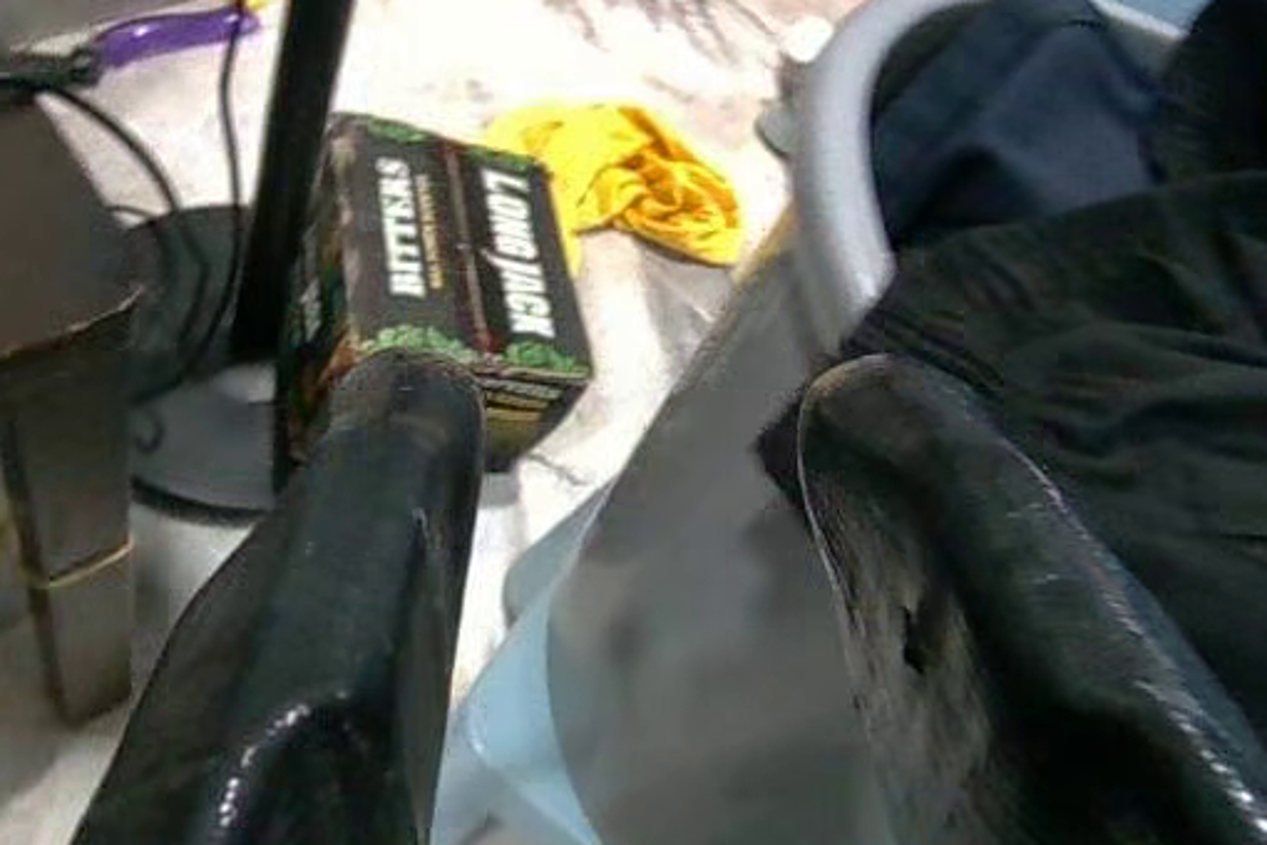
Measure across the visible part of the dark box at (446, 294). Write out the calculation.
True size ≈ 23.7 cm
Edges: (291, 294), (575, 294)
Size in pixels = 575 - 291 = 284 px
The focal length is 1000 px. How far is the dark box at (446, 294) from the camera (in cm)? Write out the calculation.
Distance from the camera = focal length * true size / size in pixels = 1000 * 23.7 / 284 = 83.5 cm
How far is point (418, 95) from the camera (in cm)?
113.5
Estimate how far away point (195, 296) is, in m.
0.854
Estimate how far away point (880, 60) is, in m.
0.284
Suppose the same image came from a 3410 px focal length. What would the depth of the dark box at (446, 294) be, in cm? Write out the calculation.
Distance from the camera = focal length * true size / size in pixels = 3410 * 23.7 / 284 = 284.6 cm
